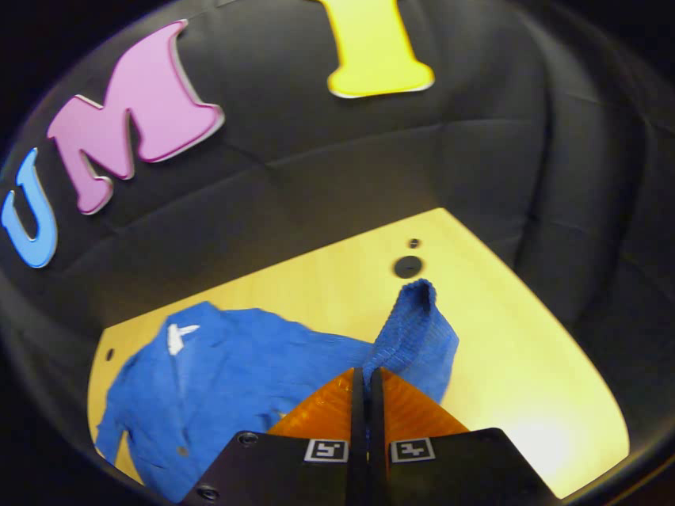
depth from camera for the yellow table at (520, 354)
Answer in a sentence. The estimated depth of the yellow table at (520, 354) from the camera is 21.9 cm.
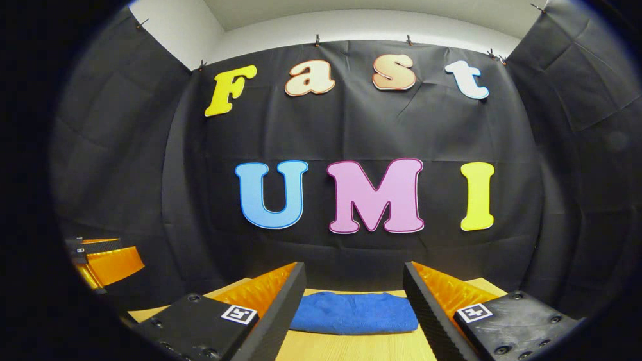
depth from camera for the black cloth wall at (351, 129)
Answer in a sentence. The estimated depth of the black cloth wall at (351, 129) from the camera is 77.9 cm.
